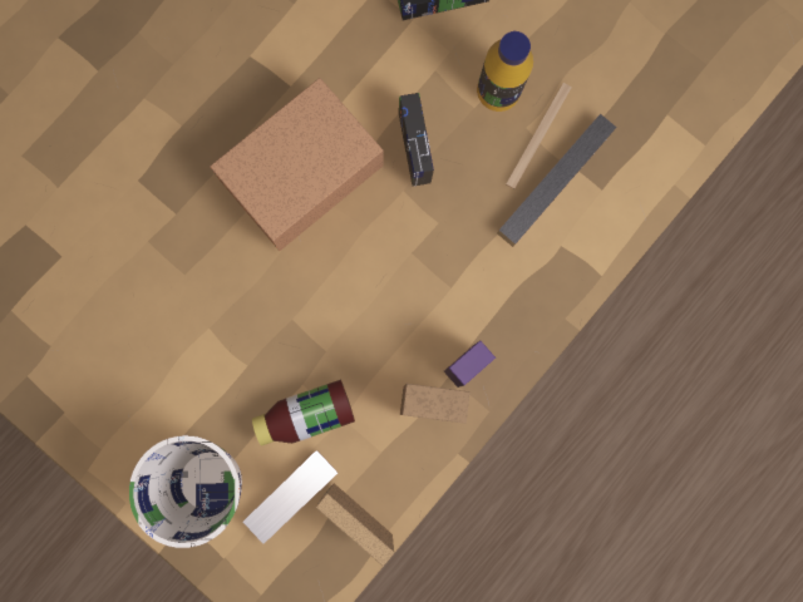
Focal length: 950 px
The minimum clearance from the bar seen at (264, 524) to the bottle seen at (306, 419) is 0.6 in.
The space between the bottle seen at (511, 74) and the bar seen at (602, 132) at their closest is 3.0 in.
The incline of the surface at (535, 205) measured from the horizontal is 0 degrees.
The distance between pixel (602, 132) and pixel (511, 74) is 5.5 in.
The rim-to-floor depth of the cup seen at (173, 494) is 5.0 in.
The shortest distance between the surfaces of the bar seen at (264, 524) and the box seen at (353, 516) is 0.2 in.
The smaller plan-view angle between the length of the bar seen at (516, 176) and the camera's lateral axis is 61 degrees.
